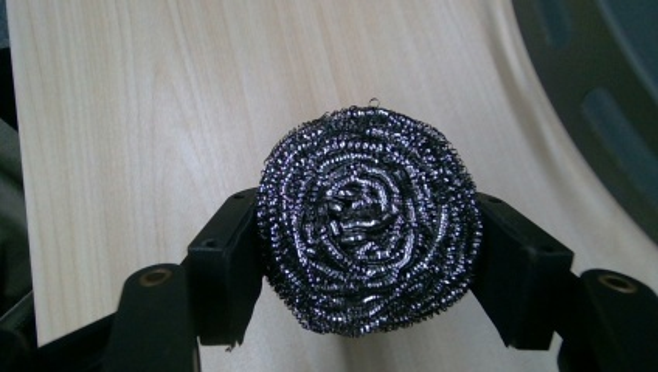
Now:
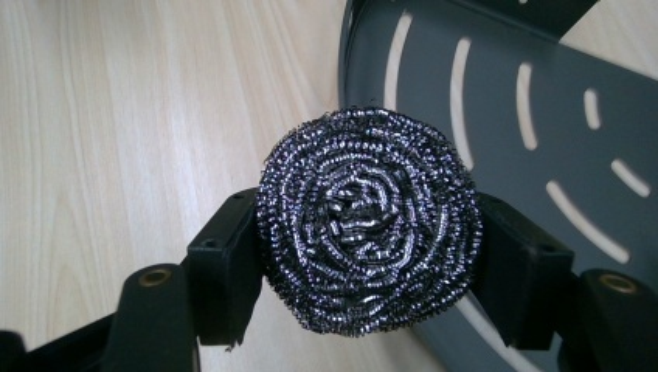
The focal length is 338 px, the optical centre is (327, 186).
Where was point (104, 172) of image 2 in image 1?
[211, 45]
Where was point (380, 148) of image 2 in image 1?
moved
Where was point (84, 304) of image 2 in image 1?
[199, 201]
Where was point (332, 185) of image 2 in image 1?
moved
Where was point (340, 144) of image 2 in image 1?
moved
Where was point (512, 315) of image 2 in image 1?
on the gripper
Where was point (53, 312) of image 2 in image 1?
[162, 210]
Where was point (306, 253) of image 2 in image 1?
moved
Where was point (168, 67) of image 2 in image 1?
out of view
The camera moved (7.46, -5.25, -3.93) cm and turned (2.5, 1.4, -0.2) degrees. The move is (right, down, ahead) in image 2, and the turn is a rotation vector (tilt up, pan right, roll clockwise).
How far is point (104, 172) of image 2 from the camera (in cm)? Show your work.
In image 1: (211, 45)
Lens distortion: small
With the camera's turn undone = (211, 45) rotated by (-2.5, -1.4, 0.2) degrees = (204, 60)
Parallax in y = 60 - 172 = -112 px
Pixels from centre = 60 - 186 = -126 px
Depth = (focal length × move down - pixels from centre × move ahead) / parallax = (338 × (-5.25) - (-126) × (-3.93)) / (-112) = (-1774.5 - 495.18) / (-112) = -2269.68 / (-112) = 20.3 cm
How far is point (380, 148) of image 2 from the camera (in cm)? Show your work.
In image 1: it moved, so can't triangulate
Depth by eye ≈ 7.1 cm
